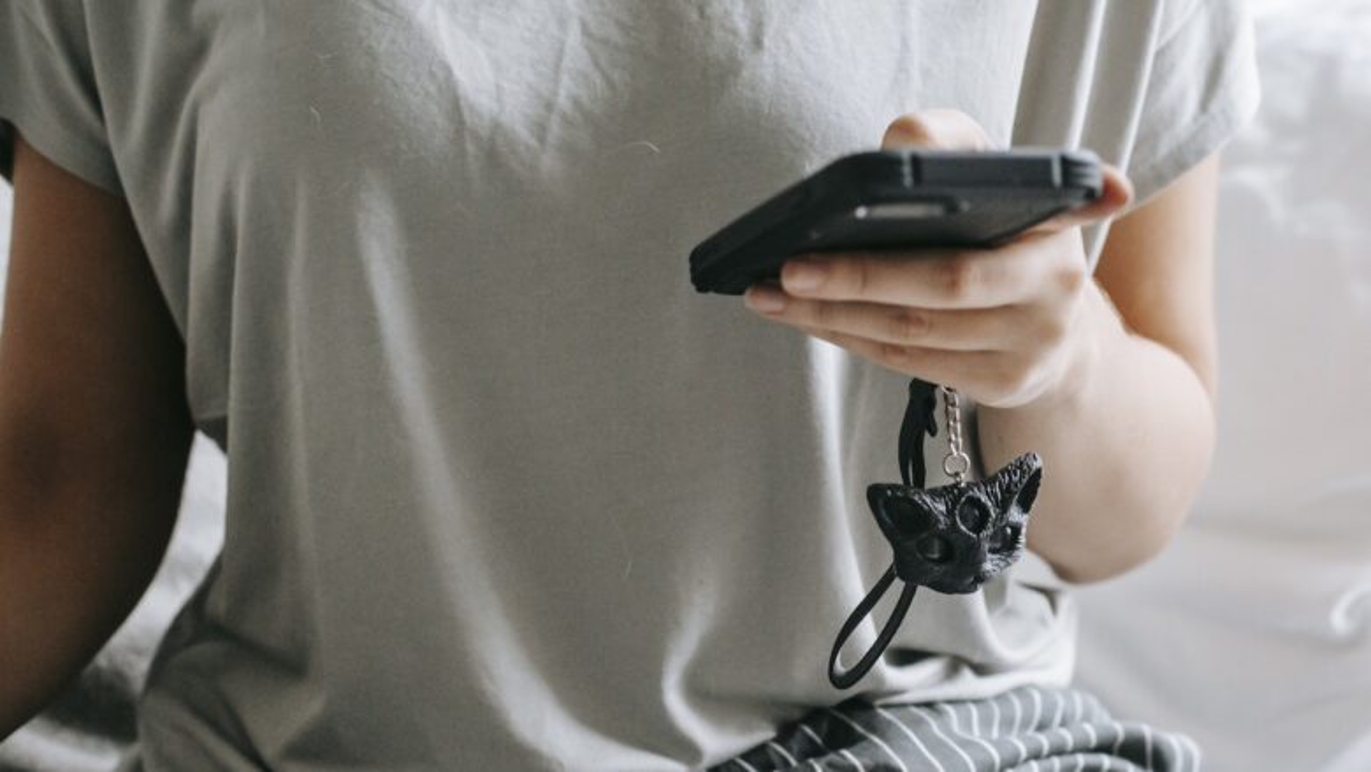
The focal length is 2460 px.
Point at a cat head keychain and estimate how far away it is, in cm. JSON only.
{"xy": [941, 523], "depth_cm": 85.8}
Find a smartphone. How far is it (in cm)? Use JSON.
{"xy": [899, 208], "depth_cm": 73.3}
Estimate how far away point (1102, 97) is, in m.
1.00
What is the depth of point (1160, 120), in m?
1.01
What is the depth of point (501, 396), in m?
0.93
